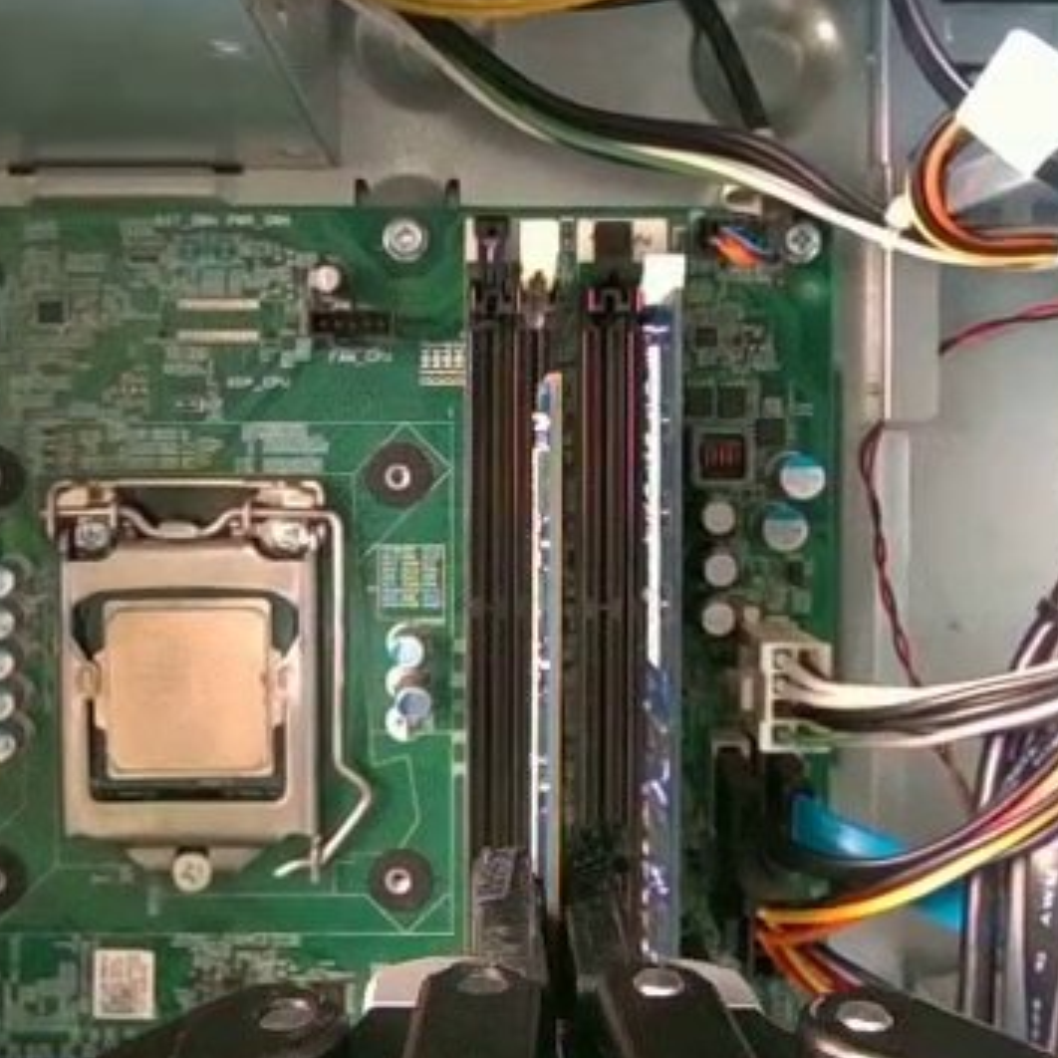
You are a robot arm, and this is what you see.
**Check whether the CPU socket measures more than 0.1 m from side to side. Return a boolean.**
False

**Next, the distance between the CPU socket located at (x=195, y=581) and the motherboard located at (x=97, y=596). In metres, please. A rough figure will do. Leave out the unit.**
0.02

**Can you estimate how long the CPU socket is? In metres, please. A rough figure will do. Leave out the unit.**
0.07

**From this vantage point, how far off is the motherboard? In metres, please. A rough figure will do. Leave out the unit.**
0.21

